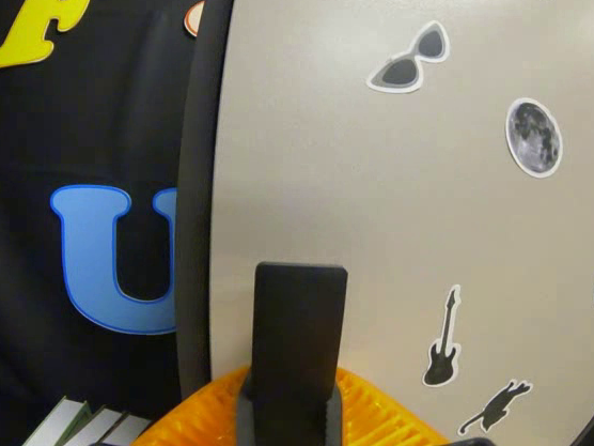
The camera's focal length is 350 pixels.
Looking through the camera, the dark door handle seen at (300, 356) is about 4.4 in away.
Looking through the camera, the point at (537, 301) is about 6.1 in away.
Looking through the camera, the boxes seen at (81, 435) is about 12.0 in away.
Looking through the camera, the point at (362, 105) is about 5.5 in away.
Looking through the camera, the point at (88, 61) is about 21.1 in away.
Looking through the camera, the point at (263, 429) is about 4.3 in away.
